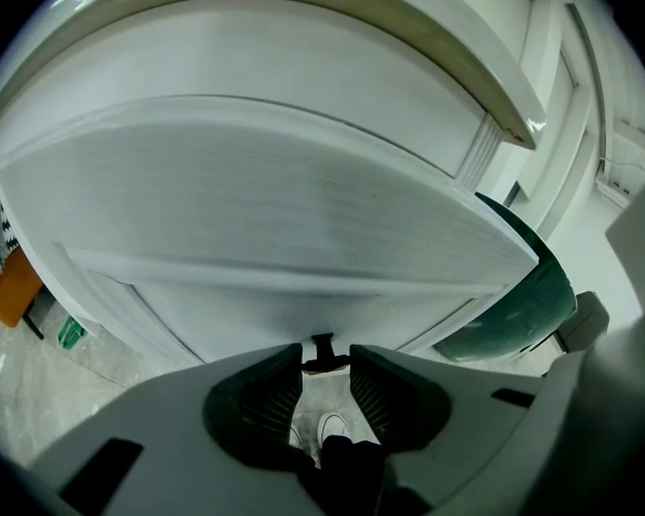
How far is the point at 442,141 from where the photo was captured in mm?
122

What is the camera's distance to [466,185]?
0.504 feet

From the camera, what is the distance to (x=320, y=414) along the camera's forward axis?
0.392 meters

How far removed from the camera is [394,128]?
0.114 metres

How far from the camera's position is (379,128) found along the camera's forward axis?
11.9cm

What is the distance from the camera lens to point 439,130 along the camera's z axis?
0.115 meters
